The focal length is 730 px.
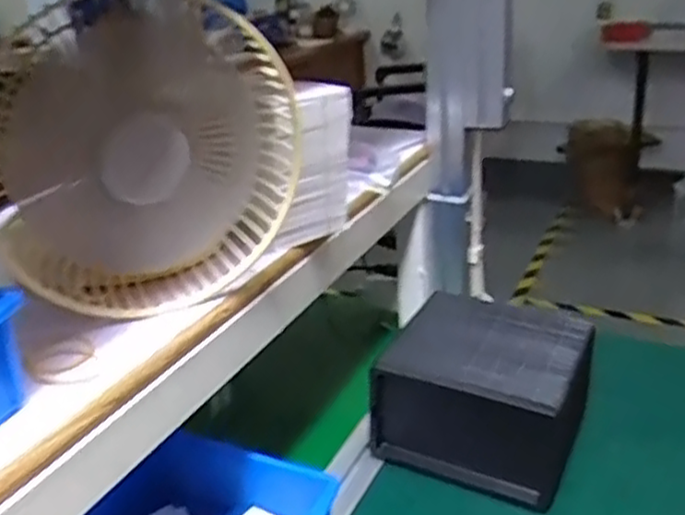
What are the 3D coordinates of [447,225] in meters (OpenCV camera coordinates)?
(0.117, -0.036, 0.819)

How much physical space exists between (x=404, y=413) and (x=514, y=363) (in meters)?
0.106

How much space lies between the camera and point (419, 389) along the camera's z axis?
63.6 cm

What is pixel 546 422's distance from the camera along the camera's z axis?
58.7 cm

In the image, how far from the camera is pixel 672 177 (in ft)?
8.414

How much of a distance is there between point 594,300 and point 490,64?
2.028 m

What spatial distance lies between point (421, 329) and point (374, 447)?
114mm

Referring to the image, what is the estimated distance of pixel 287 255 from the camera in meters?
0.548

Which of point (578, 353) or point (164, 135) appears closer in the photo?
point (164, 135)

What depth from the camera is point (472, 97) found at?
2.482ft

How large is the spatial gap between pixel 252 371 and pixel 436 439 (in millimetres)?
674

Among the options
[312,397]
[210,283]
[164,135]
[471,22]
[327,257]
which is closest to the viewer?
[164,135]

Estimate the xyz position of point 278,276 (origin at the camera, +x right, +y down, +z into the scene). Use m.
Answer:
(-0.047, 0.014, 0.537)

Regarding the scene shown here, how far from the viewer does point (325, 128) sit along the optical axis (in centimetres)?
52.9

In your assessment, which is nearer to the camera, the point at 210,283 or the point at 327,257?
the point at 210,283

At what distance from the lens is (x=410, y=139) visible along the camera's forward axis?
2.717ft

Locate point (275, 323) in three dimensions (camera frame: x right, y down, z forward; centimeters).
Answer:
(-5.0, 4.9, 53.6)

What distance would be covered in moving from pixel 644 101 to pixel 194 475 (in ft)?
8.401

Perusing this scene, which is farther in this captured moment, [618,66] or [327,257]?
[618,66]

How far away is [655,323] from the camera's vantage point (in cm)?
230.7

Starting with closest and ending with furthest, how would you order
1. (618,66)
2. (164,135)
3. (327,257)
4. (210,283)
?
(164,135), (210,283), (327,257), (618,66)

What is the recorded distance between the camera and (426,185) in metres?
0.811

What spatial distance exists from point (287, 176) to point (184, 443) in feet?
0.843
